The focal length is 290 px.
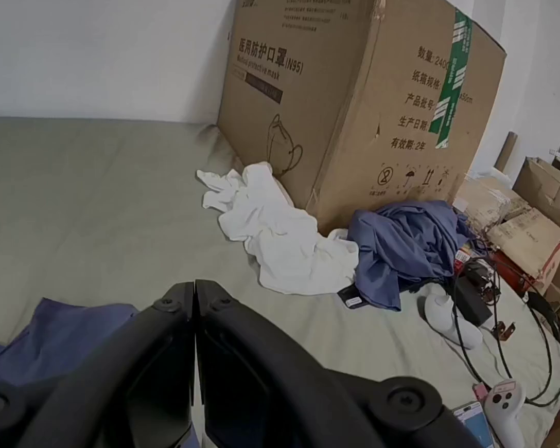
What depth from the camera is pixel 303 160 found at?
533mm

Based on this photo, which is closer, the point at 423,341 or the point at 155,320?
the point at 155,320

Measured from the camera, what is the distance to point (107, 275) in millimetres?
348

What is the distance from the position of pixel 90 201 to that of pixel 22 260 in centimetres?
17.9

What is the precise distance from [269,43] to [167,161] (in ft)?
1.23

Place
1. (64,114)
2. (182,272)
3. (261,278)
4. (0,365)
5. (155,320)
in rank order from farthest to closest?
(64,114)
(261,278)
(182,272)
(0,365)
(155,320)

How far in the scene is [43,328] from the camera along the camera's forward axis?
0.819ft

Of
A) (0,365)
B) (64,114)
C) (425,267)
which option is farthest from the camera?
(64,114)

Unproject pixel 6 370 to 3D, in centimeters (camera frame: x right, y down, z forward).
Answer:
(-26.0, 17.9, 19.2)

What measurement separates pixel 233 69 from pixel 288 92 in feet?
1.14

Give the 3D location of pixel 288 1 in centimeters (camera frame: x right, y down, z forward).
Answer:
(4.6, -45.8, 49.8)

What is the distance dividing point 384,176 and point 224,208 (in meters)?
0.31

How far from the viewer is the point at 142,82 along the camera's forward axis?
29.97 inches

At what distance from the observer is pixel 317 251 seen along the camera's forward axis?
0.47m

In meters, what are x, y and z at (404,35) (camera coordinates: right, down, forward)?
(0.218, -0.276, 0.380)

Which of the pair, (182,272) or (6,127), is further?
(6,127)

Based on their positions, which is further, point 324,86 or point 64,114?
point 64,114

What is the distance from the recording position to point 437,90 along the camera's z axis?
19.03 inches

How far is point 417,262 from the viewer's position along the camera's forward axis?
1.648 ft

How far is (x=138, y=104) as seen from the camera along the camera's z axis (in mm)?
797

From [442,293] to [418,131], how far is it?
30.3cm

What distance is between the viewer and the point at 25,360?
21.2 centimetres

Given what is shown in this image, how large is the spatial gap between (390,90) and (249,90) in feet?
1.33
